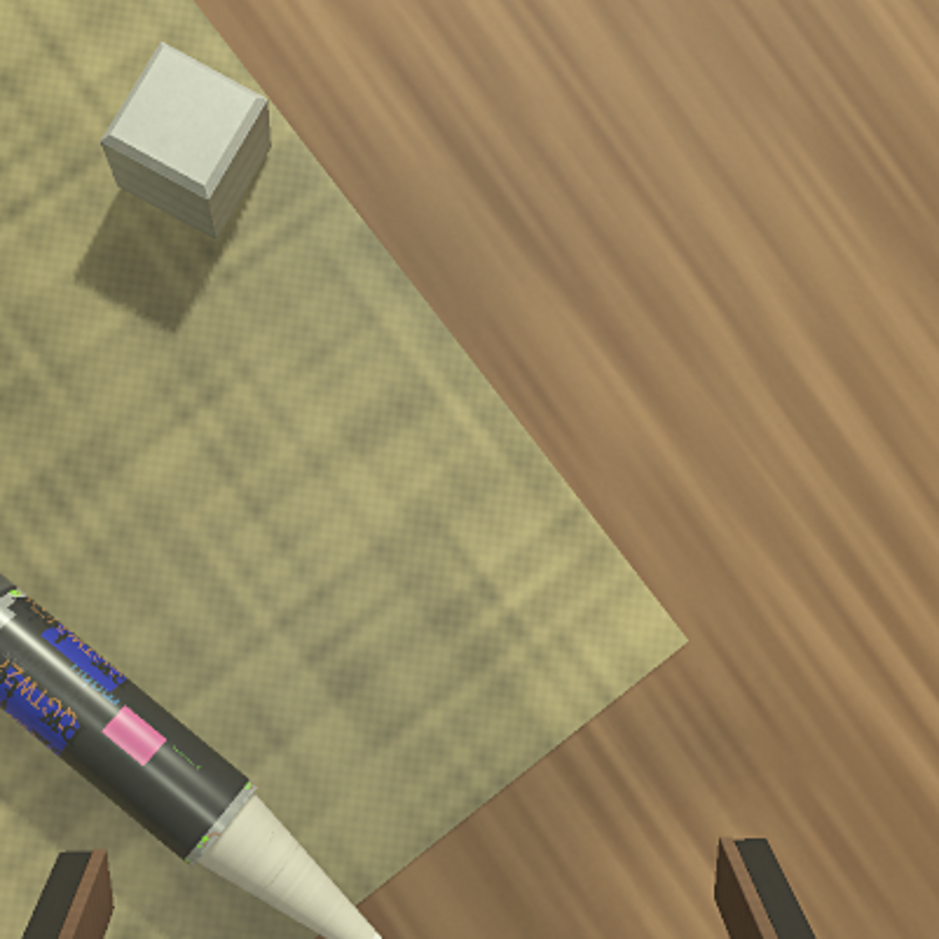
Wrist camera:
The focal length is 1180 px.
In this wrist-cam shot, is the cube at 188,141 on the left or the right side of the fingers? Left
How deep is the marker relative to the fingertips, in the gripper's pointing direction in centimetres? 3.9 cm
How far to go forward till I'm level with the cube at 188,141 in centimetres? 8.2 cm
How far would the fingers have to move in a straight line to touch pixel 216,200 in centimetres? 11.8 cm
